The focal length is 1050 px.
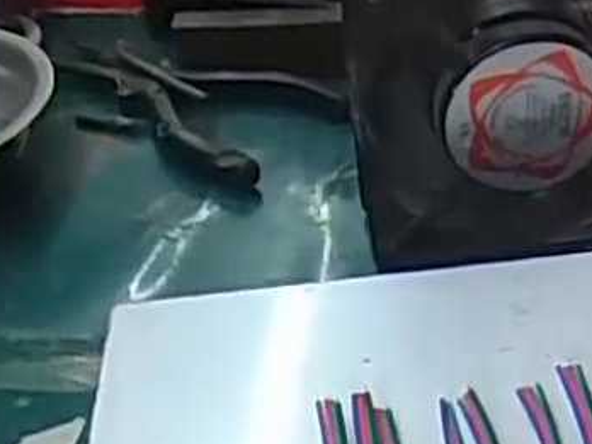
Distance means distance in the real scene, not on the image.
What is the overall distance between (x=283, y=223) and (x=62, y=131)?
116 millimetres

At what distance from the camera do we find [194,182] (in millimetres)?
450

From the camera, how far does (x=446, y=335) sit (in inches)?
12.71

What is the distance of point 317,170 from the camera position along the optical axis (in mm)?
455

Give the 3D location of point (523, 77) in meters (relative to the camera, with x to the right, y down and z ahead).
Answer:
(0.078, -0.050, 0.356)

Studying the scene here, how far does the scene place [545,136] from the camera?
0.374 m

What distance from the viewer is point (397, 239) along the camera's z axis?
1.306 feet

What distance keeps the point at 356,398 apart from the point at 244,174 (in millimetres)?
175

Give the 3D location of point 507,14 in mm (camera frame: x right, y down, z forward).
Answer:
(73, -73, 360)

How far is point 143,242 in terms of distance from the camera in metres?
0.432

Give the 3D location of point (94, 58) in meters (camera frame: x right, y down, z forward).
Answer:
(-0.090, -0.076, 0.524)

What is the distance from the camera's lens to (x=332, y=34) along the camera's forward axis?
50.7cm

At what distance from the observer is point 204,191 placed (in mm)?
447

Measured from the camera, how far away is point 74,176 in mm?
470

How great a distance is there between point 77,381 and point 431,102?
0.502ft
